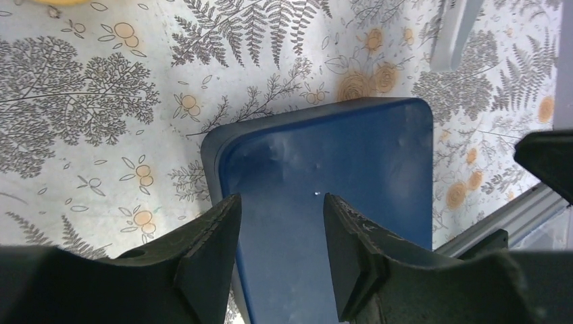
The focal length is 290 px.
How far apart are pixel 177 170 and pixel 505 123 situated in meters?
0.43

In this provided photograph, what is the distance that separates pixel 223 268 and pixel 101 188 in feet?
0.48

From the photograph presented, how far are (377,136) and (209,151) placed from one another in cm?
12.3

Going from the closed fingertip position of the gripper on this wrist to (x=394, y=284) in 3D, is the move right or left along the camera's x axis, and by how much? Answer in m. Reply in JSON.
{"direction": "right", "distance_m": 0.022}

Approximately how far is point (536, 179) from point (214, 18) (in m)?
0.55

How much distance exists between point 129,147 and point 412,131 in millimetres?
216

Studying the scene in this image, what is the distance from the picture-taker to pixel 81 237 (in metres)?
0.20

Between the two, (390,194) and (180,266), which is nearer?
(180,266)

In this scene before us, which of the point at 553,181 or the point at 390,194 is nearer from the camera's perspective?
the point at 553,181

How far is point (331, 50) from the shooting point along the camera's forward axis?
259 millimetres

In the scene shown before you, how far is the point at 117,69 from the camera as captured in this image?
7.59 inches

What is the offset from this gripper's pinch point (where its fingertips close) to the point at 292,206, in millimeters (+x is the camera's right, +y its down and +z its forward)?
(6, 10, 51)

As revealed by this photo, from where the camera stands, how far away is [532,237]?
1.648 ft

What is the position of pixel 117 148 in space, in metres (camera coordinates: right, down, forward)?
(-0.120, -0.012, 0.203)

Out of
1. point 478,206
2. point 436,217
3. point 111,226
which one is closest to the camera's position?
point 111,226

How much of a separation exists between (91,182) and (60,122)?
0.04 metres

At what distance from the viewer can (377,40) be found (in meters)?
0.28

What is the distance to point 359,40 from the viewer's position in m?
0.27

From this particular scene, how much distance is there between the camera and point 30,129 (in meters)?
0.18

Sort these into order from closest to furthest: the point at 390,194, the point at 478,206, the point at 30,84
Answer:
the point at 30,84 < the point at 390,194 < the point at 478,206

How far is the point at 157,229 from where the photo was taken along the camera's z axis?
0.23 m

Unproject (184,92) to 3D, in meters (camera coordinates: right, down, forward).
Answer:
(-0.076, -0.054, 0.214)

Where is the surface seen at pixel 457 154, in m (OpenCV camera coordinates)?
(0.218, -0.013, 0.370)

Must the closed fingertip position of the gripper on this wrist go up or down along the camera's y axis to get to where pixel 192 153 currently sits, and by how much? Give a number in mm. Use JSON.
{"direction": "up", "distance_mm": 28}

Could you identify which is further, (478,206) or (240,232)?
(478,206)

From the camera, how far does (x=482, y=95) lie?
0.37 metres

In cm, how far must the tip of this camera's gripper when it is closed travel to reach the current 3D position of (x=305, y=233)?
7.0
